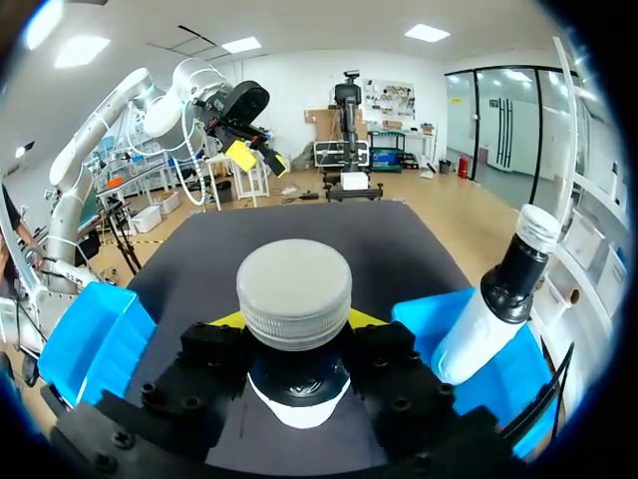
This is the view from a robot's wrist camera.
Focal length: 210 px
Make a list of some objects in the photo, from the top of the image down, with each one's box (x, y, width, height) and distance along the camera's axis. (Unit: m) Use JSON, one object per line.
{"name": "white pegboard", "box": [362, 79, 54, 42], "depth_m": 3.414}
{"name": "cardboard box", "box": [304, 109, 63, 33], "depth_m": 3.451}
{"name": "cardboard box", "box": [383, 120, 20, 10], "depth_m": 3.637}
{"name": "blue plastic bin", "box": [371, 149, 28, 17], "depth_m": 3.592}
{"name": "red fire extinguisher", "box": [458, 156, 12, 24], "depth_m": 3.114}
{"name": "white storage bin", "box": [157, 192, 23, 23], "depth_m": 2.621}
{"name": "white storage bin", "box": [132, 206, 30, 28], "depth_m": 2.233}

